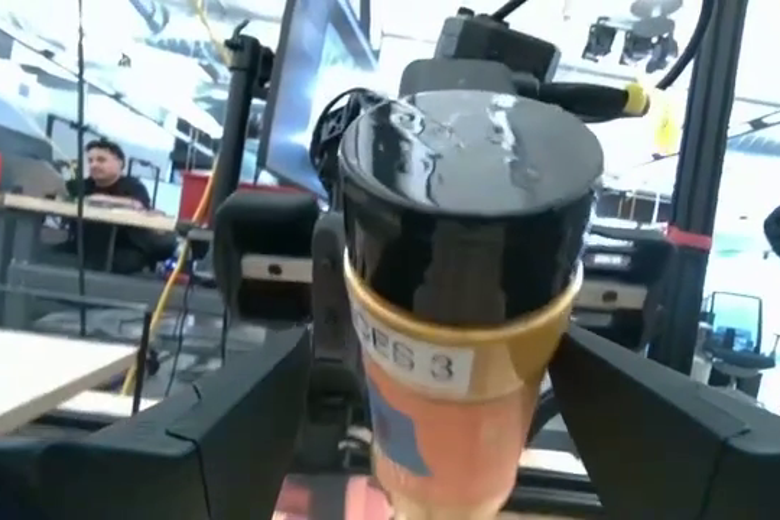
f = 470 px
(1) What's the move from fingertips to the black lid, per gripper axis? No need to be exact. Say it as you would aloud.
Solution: Zero centimetres right, four centimetres up, two centimetres back
